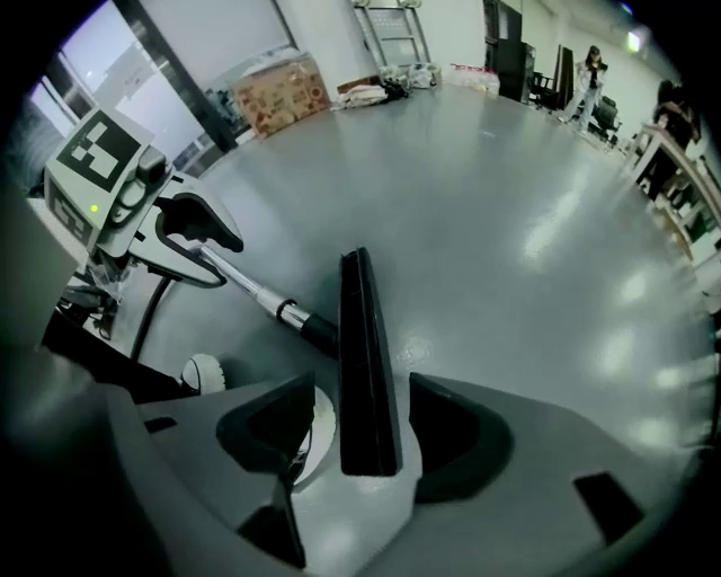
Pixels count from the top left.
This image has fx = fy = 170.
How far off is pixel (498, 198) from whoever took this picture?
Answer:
27.7 centimetres
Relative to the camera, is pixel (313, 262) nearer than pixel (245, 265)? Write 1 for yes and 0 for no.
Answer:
1
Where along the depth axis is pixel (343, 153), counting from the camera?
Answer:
48.2 centimetres
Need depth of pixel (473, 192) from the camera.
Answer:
29.7 centimetres
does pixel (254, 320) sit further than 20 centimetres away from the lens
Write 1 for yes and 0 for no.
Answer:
1
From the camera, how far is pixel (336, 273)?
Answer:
28.8 centimetres
